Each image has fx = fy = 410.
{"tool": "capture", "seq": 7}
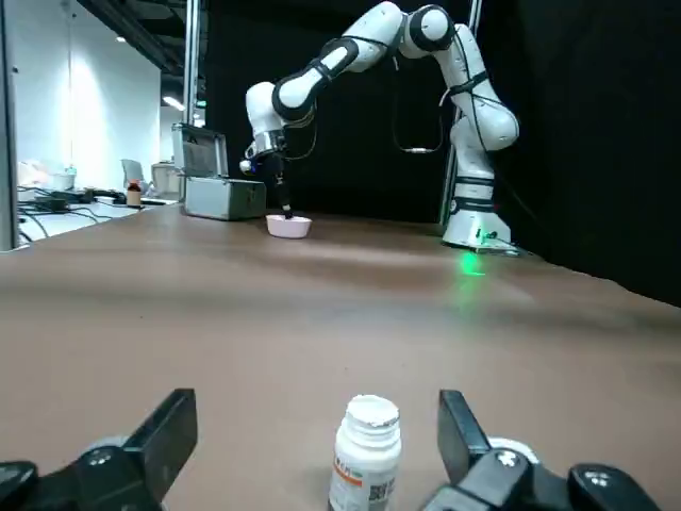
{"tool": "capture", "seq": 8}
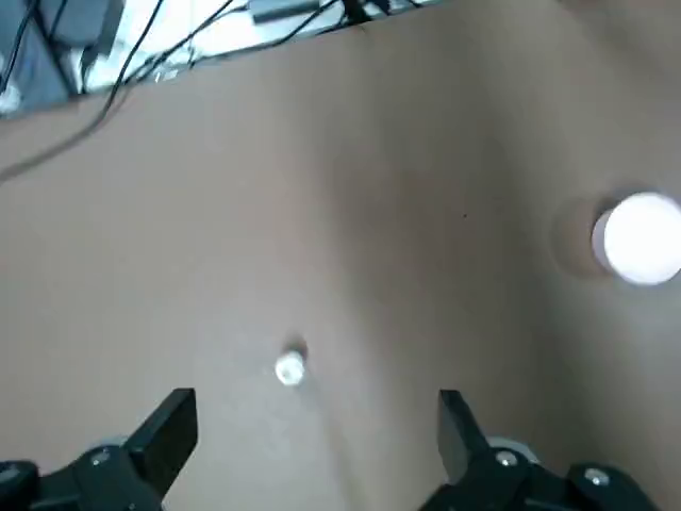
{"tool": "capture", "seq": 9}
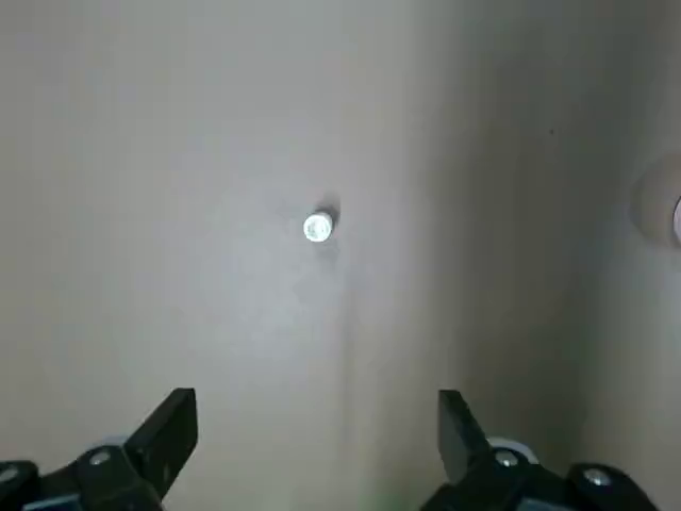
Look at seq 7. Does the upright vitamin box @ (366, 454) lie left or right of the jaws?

Right.

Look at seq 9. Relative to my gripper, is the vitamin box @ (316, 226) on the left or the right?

Left.

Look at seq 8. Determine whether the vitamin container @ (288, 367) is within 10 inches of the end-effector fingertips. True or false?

False.

